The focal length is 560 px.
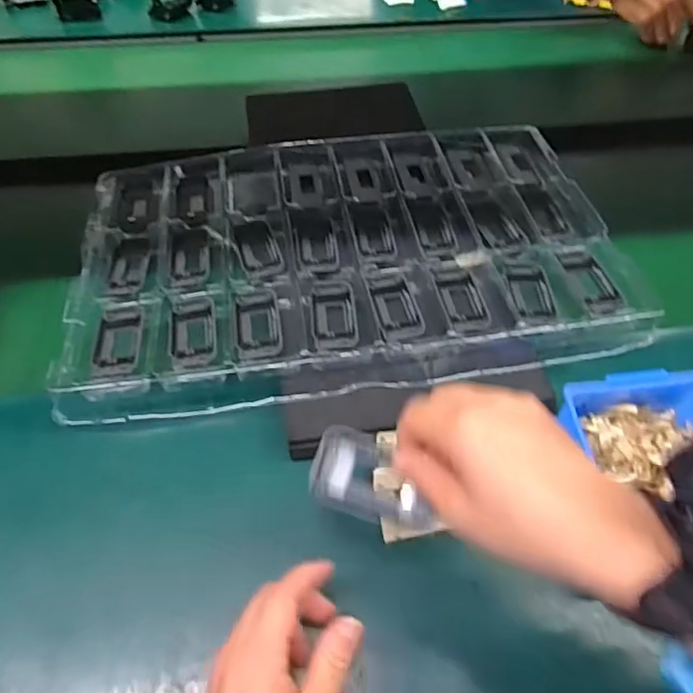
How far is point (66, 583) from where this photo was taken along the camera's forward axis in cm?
41.0

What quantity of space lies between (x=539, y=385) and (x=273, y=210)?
30.4cm

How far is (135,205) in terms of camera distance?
59.1 cm

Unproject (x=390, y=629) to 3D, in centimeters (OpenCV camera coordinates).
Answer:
(3.0, 19.4, 42.2)

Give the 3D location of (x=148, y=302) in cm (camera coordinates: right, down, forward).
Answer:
(-17.7, -4.3, 49.5)

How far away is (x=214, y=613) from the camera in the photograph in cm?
40.7

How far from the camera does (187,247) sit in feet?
1.806

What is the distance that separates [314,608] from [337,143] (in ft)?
1.548

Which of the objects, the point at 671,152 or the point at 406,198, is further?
the point at 671,152

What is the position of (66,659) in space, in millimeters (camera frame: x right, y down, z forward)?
(-182, 198, 387)

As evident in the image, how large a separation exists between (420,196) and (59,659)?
49.4 centimetres

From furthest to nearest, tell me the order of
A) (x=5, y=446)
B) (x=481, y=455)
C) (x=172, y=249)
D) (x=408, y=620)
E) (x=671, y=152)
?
(x=671, y=152), (x=172, y=249), (x=5, y=446), (x=408, y=620), (x=481, y=455)

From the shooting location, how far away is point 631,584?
0.250 metres

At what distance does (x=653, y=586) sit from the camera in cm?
24.8

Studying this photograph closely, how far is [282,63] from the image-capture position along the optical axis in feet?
2.980

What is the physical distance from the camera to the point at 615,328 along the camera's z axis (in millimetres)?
511

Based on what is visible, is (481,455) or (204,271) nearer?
(481,455)

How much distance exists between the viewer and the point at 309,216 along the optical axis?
565mm

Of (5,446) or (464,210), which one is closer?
(5,446)

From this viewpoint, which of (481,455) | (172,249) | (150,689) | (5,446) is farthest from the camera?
(172,249)

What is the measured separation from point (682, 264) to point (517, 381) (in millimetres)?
679

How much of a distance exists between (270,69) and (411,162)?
43.9 centimetres

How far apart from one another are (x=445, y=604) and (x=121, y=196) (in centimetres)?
50.2
